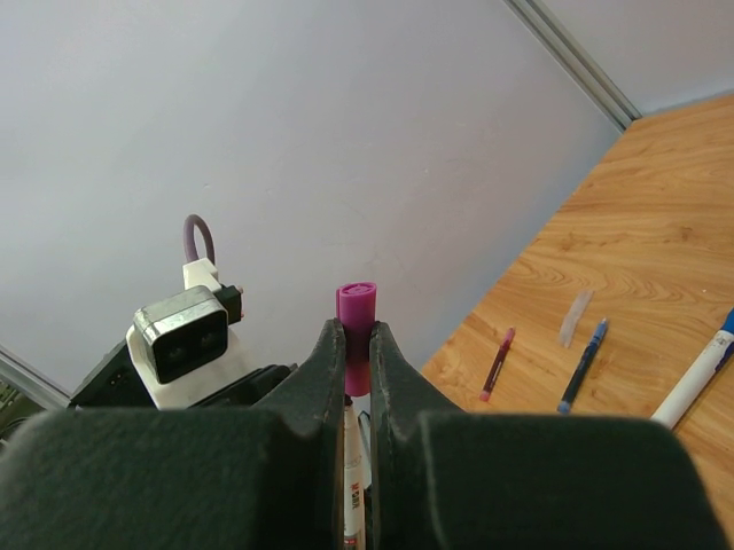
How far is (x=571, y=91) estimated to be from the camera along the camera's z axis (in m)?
0.802

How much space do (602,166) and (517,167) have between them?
138 mm

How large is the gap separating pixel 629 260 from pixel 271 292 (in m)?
0.535

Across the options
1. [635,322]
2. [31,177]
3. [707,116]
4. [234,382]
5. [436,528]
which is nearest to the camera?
[436,528]

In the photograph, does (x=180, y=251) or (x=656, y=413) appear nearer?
(x=656, y=413)

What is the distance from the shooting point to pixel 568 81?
79.9cm

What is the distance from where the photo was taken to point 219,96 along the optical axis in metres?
0.709

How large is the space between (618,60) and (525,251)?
1.143 feet

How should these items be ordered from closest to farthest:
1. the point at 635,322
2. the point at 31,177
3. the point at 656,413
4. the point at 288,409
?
the point at 288,409
the point at 656,413
the point at 635,322
the point at 31,177

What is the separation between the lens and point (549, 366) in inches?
20.30

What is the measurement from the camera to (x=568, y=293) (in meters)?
0.582

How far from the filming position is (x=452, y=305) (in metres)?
0.822

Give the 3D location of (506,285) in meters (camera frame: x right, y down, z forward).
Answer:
(0.234, 0.022, 0.731)

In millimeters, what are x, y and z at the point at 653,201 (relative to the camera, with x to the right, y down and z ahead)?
(375, -92, 573)

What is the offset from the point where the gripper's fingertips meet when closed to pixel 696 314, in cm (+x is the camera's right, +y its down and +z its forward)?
(31.2, 1.9, 25.7)

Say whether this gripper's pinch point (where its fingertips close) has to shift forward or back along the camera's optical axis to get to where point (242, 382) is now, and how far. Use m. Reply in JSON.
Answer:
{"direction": "forward", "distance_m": 0.097}

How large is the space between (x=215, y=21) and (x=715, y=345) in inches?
30.06

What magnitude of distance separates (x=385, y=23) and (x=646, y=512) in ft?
2.719

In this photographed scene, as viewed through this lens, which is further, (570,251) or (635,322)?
(570,251)

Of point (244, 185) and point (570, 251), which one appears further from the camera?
point (244, 185)

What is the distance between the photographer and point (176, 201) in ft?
2.356

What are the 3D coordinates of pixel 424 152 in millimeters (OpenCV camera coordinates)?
(106, -208, 778)

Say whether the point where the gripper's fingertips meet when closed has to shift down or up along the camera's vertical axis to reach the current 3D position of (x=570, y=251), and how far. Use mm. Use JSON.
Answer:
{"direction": "up", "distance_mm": 50}

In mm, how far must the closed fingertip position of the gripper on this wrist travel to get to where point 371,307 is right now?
16

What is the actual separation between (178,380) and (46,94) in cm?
65.2

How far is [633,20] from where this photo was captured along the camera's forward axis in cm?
64.5

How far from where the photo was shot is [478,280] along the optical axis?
2.697 ft
